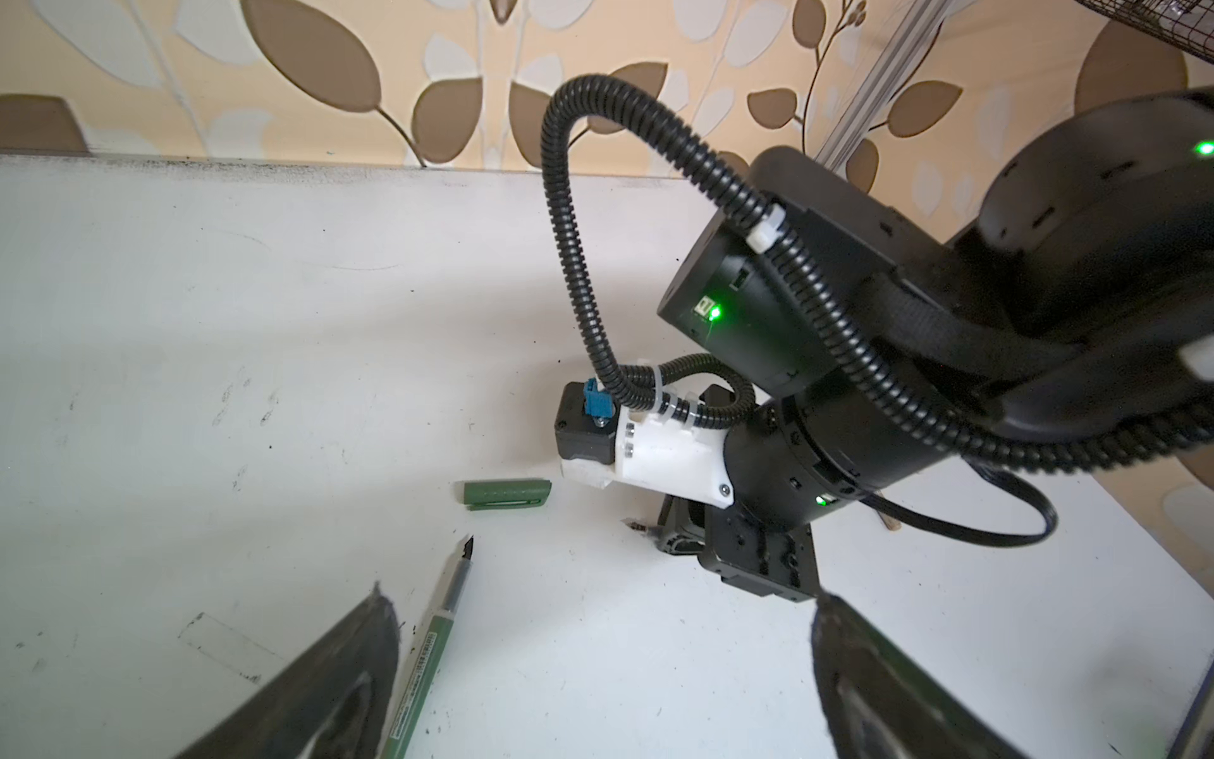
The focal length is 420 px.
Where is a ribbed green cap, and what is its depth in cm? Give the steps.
Position in the image: (504, 492)
Opposite edges: (457, 496), (550, 492)
Size in the image = sqrt((550 - 457)^2 + (496 - 492)^2) = 93 px
True size: about 6.0 cm
Distance = focal length * true size / size in the image = 420 * 6.0 / 93 = 27.1 cm
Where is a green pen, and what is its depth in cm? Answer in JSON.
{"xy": [434, 631], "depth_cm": 22.9}
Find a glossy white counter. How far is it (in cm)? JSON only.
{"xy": [196, 329], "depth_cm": 29.7}
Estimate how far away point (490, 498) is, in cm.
27.8
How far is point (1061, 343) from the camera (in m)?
0.119
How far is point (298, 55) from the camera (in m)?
0.386
